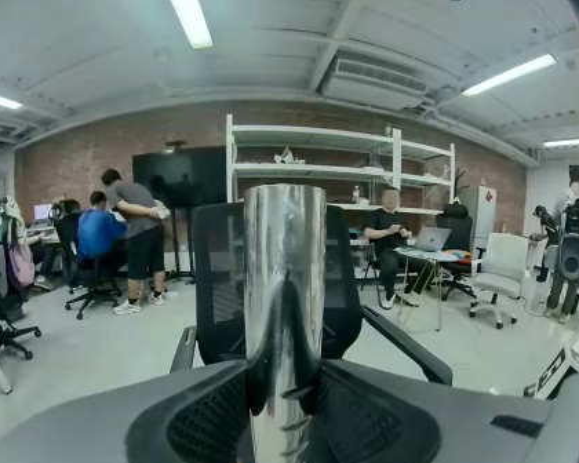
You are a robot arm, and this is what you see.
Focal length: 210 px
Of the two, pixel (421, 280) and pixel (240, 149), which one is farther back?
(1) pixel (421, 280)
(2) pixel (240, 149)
(2) pixel (240, 149)
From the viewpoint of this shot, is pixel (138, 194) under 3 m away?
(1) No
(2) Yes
(2) Yes
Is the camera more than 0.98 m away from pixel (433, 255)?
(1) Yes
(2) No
(1) Yes
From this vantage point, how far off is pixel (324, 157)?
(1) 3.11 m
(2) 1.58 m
(1) 3.11 m
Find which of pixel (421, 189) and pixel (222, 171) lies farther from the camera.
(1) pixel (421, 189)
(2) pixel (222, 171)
(1) pixel (421, 189)
